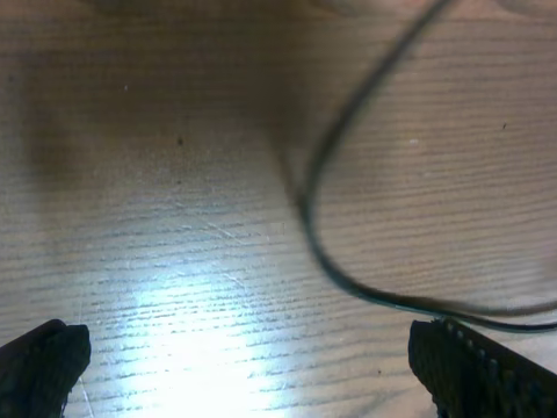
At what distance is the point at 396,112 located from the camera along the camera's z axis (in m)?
0.170

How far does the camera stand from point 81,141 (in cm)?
13.2

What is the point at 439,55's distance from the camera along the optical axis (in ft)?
0.561

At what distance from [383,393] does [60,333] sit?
166 millimetres

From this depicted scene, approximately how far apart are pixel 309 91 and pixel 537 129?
0.402ft

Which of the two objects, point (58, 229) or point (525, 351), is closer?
point (58, 229)

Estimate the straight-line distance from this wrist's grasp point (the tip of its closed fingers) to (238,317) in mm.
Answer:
71

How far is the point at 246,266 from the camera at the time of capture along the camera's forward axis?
161 mm

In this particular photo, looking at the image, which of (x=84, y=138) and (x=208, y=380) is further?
(x=208, y=380)

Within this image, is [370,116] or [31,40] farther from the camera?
[370,116]

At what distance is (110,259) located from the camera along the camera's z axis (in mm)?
143

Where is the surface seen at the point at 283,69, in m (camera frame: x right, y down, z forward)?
(0.002, -0.056, 0.151)

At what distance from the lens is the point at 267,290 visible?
16.6 cm

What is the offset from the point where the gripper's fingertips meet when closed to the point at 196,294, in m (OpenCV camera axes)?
(-0.026, 0.002, 0.062)

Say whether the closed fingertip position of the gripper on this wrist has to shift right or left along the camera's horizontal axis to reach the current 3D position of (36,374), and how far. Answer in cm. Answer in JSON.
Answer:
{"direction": "left", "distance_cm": 4.3}

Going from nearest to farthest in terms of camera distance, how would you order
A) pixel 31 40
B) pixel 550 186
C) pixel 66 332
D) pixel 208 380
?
pixel 66 332 < pixel 31 40 < pixel 208 380 < pixel 550 186

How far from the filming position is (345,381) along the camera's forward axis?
0.617 feet

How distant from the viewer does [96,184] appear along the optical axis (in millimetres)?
137

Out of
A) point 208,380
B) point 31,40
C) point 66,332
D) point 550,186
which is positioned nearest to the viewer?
point 66,332

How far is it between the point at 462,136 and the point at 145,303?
0.528 ft

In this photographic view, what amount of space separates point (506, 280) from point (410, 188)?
0.267 ft

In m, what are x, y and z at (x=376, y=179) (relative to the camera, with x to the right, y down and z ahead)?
(0.043, -0.013, 0.173)

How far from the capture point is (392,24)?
0.162 m

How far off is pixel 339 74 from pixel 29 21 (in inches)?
4.57

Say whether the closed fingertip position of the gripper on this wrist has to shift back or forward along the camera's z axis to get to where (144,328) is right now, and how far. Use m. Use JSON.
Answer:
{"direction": "forward", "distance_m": 0.057}

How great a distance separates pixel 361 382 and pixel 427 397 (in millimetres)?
44

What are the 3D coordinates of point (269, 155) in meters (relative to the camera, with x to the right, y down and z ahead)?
(-0.004, -0.022, 0.155)
